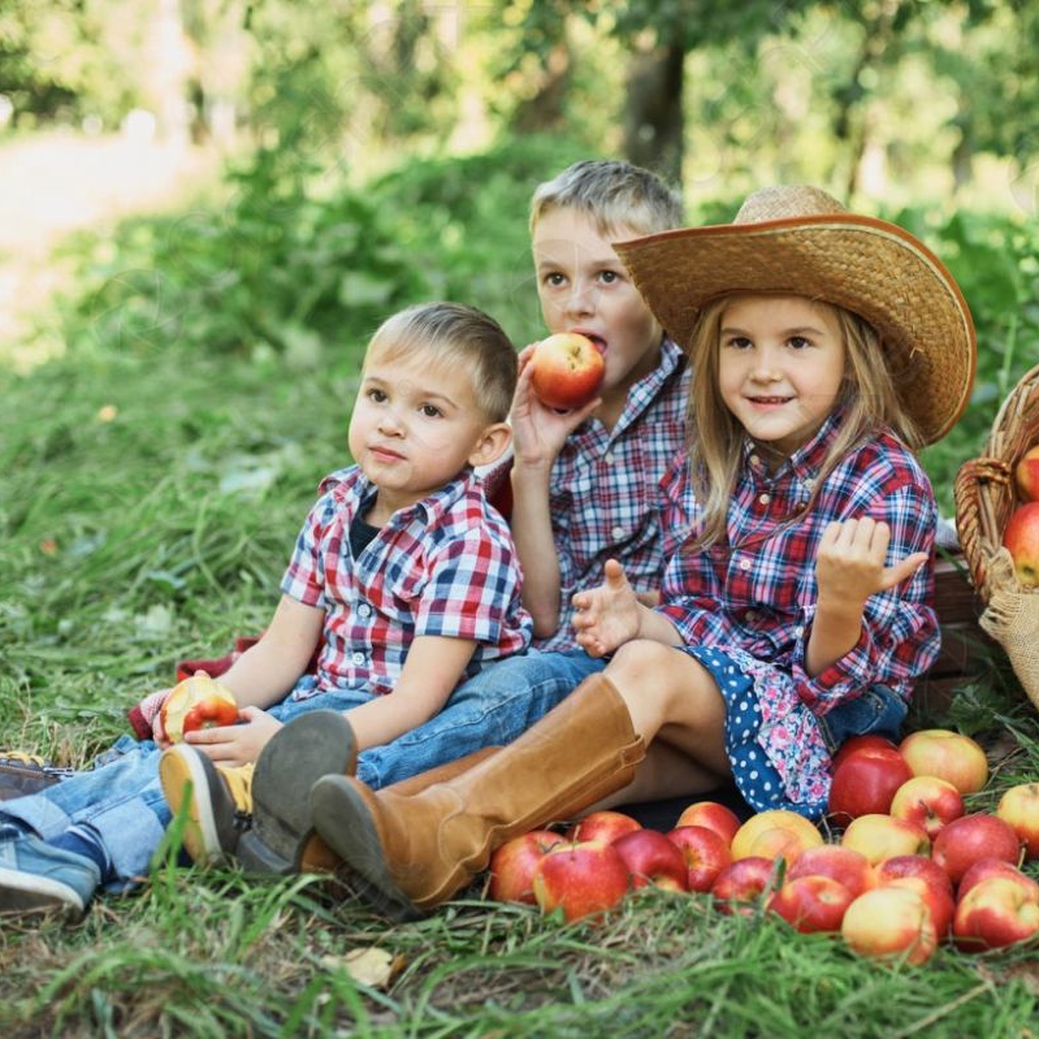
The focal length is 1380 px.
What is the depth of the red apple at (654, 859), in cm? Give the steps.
Endpoints: (620, 859), (685, 859)
Actual span ≈ 11.8 cm
Span in the image = 685 - 620 = 65 px
Distance = focal length · actual span / span in the image = 1380 · 11.8 / 65 = 250.5 cm
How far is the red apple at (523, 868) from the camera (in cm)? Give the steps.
Endpoints: (542, 830), (501, 902)
Actual span ≈ 15.3 cm
Span in the image = √((542 - 501)² + (902 - 830)²) = 83 px
Distance = focal length · actual span / span in the image = 1380 · 15.3 / 83 = 254.4 cm
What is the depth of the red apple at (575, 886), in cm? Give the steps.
Endpoints: (533, 881), (630, 882)
Actual span ≈ 16.9 cm
Span in the image = √((630 - 533)² + (882 - 881)²) = 97 px
Distance = focal length · actual span / span in the image = 1380 · 16.9 / 97 = 240.4 cm
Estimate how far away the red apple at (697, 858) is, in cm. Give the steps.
Endpoints: (698, 825), (698, 892)
Actual span ≈ 12.7 cm
Span in the image = 892 - 825 = 67 px
Distance = focal length · actual span / span in the image = 1380 · 12.7 / 67 = 261.6 cm
